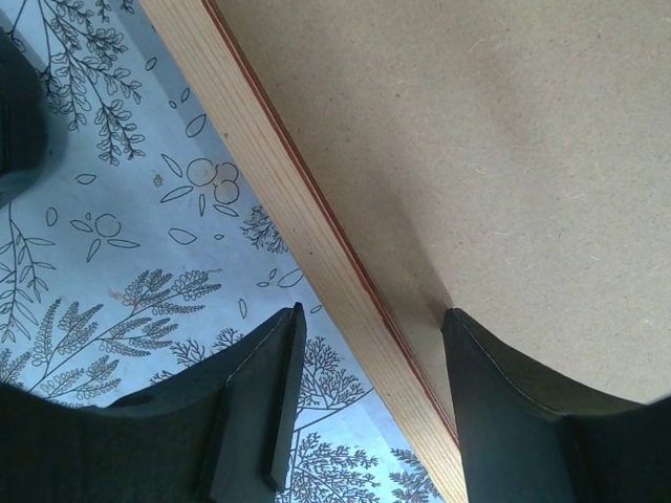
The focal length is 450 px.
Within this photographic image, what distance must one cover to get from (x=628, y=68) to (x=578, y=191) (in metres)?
0.04

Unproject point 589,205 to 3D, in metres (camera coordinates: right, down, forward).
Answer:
(0.082, -0.015, 0.137)

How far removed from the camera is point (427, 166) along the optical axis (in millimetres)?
139

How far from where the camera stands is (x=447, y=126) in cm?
13.5

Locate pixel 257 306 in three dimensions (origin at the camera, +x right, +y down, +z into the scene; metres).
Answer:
(-0.027, 0.019, 0.162)

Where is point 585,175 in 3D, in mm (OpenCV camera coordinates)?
(79, -24, 134)

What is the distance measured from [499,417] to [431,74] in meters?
0.10

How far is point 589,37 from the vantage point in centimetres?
12.3

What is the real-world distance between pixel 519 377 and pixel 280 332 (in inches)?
2.37

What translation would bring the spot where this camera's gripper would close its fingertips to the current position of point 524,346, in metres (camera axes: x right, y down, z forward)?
(0.054, 0.013, 0.004)

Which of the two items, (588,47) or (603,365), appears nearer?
(588,47)

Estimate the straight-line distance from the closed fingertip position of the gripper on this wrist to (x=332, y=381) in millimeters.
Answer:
37

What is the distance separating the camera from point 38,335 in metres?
0.17

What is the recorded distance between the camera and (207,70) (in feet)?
0.41

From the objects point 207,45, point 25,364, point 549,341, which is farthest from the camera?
point 25,364

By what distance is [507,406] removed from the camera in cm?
7.2

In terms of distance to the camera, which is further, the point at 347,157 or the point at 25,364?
the point at 25,364

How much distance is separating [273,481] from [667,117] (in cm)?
15.1

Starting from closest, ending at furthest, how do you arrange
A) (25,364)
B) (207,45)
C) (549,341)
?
(207,45)
(549,341)
(25,364)

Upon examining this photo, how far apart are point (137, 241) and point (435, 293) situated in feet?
0.33

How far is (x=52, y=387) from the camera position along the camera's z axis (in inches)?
6.86

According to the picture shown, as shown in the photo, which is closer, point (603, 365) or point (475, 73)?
point (475, 73)

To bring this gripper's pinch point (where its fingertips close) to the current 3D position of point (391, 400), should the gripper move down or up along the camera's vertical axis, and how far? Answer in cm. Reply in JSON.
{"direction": "down", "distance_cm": 3.0}

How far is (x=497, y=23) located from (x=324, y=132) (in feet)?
0.19

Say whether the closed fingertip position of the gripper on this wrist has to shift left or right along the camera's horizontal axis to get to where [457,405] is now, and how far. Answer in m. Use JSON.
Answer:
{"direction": "right", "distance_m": 0.020}

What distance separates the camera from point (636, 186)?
0.438 ft

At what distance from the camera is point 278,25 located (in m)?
0.13
